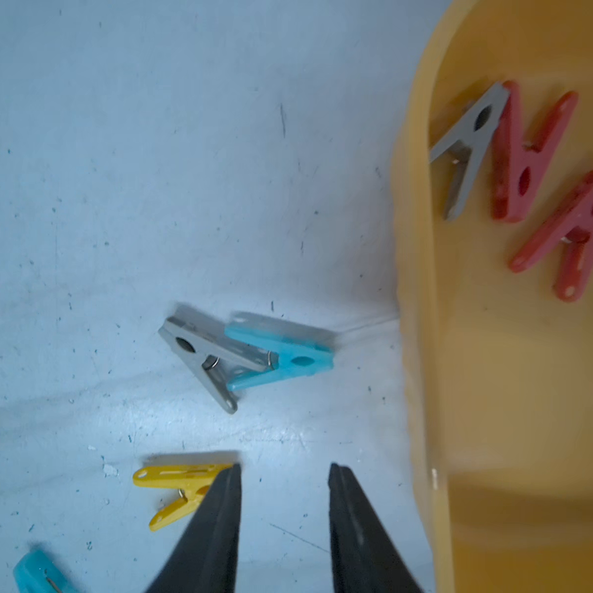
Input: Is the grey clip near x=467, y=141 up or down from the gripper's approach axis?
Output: It's up in the gripper's frame.
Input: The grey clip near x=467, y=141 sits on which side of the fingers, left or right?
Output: Looks like right.
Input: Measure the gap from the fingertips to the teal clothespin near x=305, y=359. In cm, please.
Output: approx 8.0 cm
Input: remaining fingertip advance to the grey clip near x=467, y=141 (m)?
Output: About 0.102 m.
